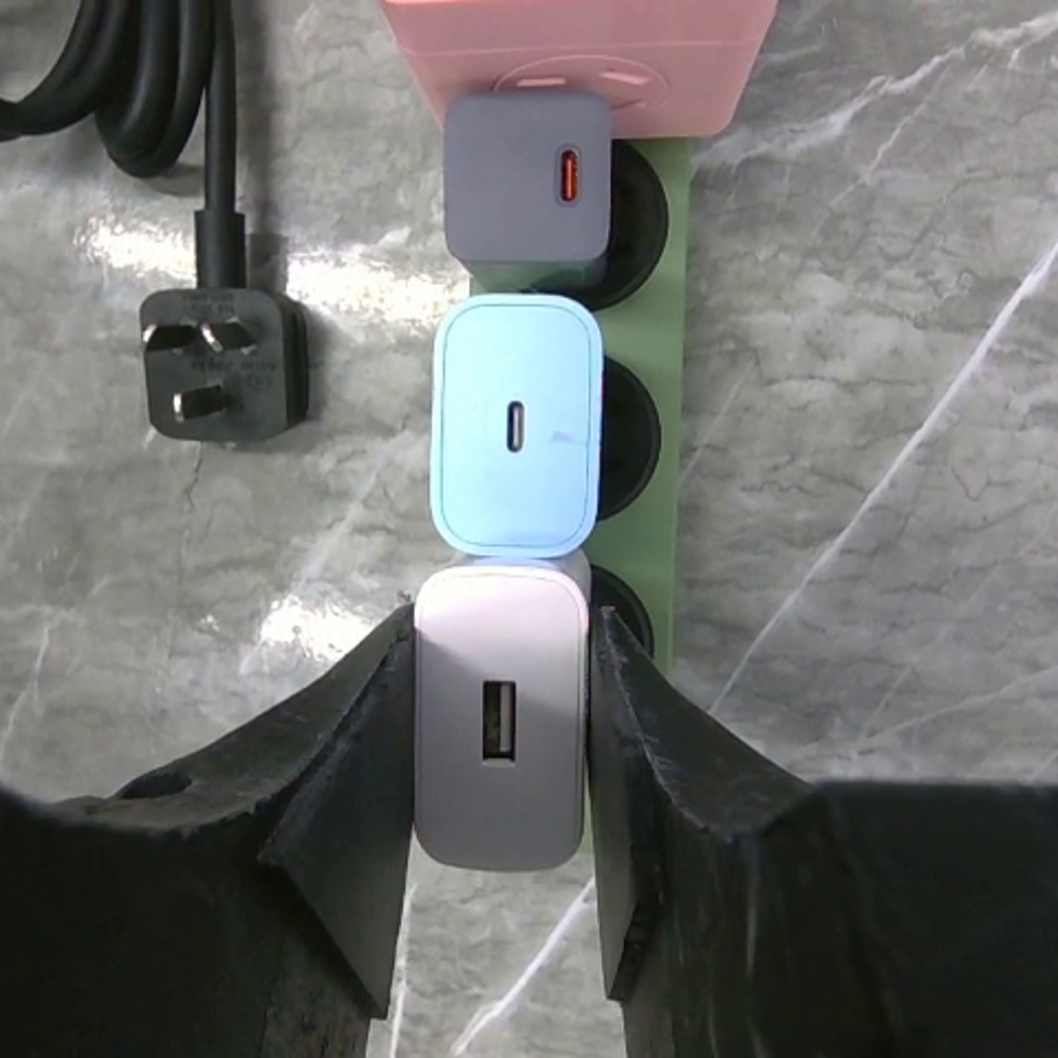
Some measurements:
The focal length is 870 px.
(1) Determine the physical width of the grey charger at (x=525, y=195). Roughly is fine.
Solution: Roughly 0.03 m
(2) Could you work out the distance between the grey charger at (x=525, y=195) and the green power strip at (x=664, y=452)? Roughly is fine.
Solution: Roughly 0.06 m
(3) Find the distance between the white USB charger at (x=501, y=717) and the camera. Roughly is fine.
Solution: Roughly 0.13 m
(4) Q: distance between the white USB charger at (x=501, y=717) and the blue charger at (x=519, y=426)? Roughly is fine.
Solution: Roughly 0.05 m
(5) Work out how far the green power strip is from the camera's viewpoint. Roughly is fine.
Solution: Roughly 0.19 m
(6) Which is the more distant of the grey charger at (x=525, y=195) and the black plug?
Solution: The black plug
